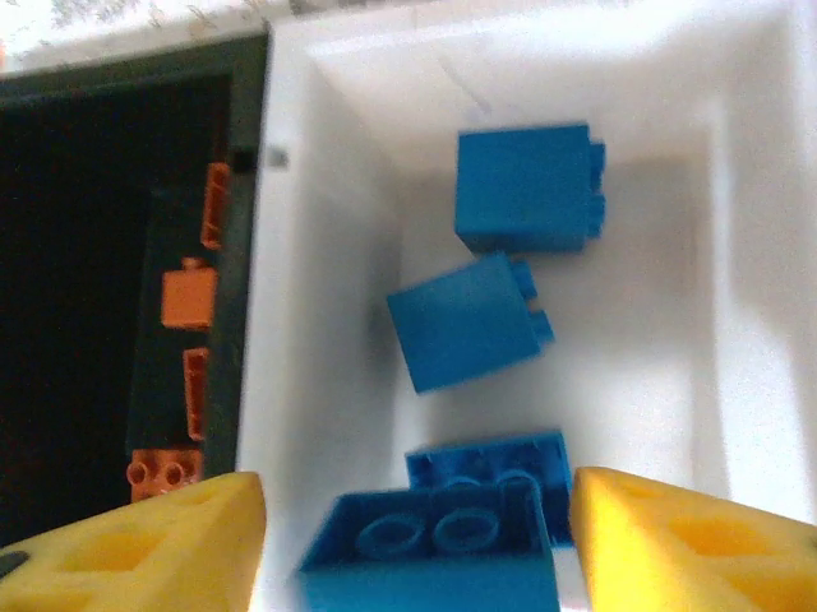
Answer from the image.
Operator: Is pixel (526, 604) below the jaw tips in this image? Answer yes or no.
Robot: Yes.
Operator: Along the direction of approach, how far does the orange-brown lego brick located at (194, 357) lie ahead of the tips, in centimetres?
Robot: The along-axis distance from the fingertips to the orange-brown lego brick located at (194, 357) works out to 8.7 cm.
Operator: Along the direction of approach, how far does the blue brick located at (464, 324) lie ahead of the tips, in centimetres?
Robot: The along-axis distance from the fingertips to the blue brick located at (464, 324) works out to 6.0 cm.
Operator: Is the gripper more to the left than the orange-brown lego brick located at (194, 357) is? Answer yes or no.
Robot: no
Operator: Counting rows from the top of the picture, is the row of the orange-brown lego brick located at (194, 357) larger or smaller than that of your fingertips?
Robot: The row number is smaller for the orange-brown lego brick located at (194, 357).
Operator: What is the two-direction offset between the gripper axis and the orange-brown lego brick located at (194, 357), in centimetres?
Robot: The in-plane displacement from the gripper axis to the orange-brown lego brick located at (194, 357) amounts to 8.0 cm left and 2.2 cm down.
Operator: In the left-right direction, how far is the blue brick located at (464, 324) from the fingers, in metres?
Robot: To line the gripper up with the blue brick located at (464, 324), it needs to move 0.014 m right.
